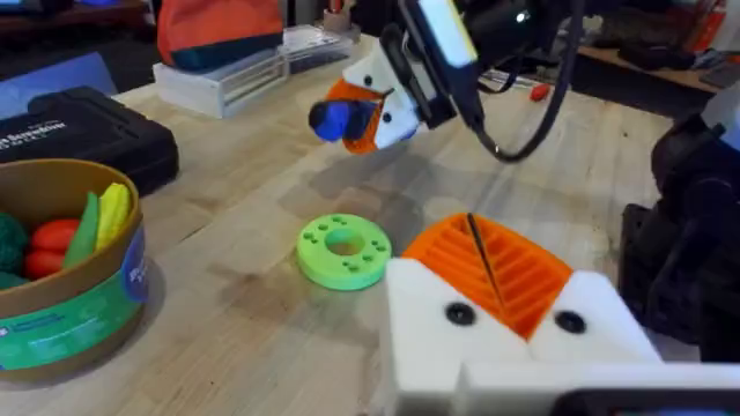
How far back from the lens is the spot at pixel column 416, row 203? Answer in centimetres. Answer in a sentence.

The depth of the spot at pixel column 416, row 203 is 48.8 cm.

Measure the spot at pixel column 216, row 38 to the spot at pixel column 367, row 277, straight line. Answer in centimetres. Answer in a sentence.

Measured in 3D, the distance from the spot at pixel column 216, row 38 to the spot at pixel column 367, row 277 is 43.0 cm.

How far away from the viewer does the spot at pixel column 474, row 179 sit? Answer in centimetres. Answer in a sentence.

The spot at pixel column 474, row 179 lies at roughly 54.4 cm from the camera.

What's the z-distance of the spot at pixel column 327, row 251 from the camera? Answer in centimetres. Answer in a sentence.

The range from the camera to the spot at pixel column 327, row 251 is 38.1 cm.

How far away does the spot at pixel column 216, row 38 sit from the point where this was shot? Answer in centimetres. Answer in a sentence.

The spot at pixel column 216, row 38 appears at a camera distance of 59.2 cm.

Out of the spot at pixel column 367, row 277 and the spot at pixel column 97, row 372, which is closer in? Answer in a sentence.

Checking the spot at pixel column 367, row 277 against the spot at pixel column 97, row 372, the one with less depth is the spot at pixel column 97, row 372.

